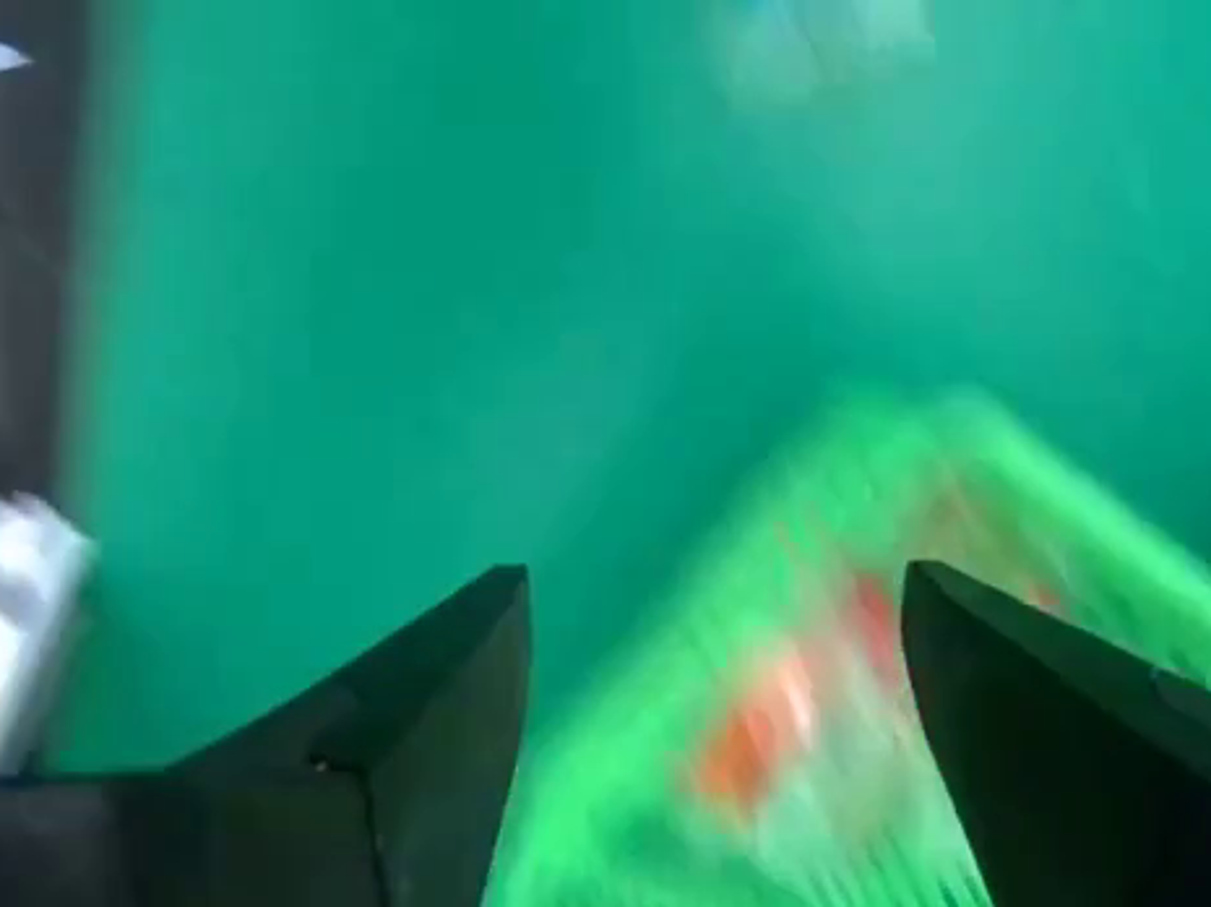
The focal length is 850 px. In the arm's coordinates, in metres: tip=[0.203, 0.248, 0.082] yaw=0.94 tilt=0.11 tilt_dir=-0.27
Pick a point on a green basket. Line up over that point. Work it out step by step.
Green basket: pixel (618, 884)
Spot straight below the gripper: (676, 381)
Error right in the picture ~ -0.014 m
Error up in the picture ~ -0.124 m
Picture right, in the arm's axes = (cos(yaw), sin(yaw)) = (cos(0.94), sin(0.94)) = (0.590, 0.808)
Picture up, in the arm's axes = (-sin(yaw), cos(yaw)) = (-0.808, 0.590)
Move = error right * picture right + error up * picture up = -0.014 * (0.590, 0.808) + (-0.124) * (-0.808, 0.590) = (0.092, -0.084) m
New position = tip + move = (0.203, 0.248) + (0.092, -0.084) = (0.295, 0.164) m
Length of the move = sqrt(0.092**2 + (-0.084)**2) = 0.125 m
Lined up to begin with (within 0.02 m)? 0.125 >= 0.02, so no
